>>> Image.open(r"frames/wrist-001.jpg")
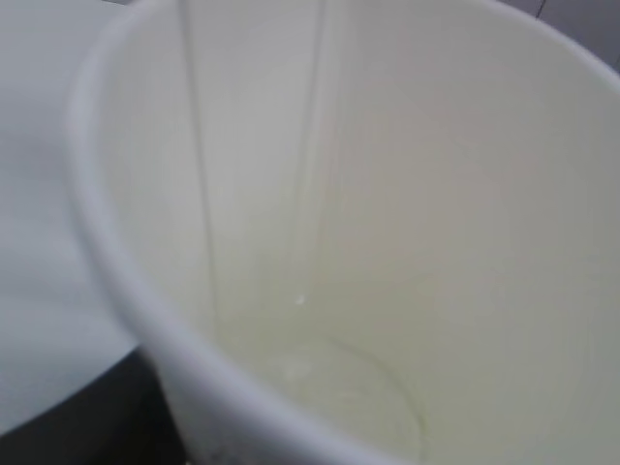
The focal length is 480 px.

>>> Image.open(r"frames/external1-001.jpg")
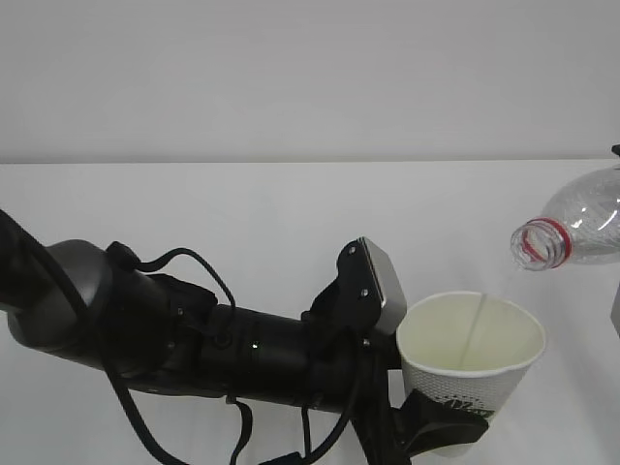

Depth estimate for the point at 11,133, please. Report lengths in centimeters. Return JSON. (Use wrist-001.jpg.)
{"result_cm": 26.8}
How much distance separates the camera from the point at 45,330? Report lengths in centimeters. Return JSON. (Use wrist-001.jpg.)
{"result_cm": 18.7}
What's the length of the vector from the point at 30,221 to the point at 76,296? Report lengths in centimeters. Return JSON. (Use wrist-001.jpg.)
{"result_cm": 5.2}
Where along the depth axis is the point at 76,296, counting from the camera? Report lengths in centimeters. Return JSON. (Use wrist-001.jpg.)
{"result_cm": 19.9}
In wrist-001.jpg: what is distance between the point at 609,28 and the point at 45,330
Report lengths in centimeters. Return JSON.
{"result_cm": 62.3}
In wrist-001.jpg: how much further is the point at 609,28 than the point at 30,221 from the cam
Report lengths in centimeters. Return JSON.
{"result_cm": 31.9}
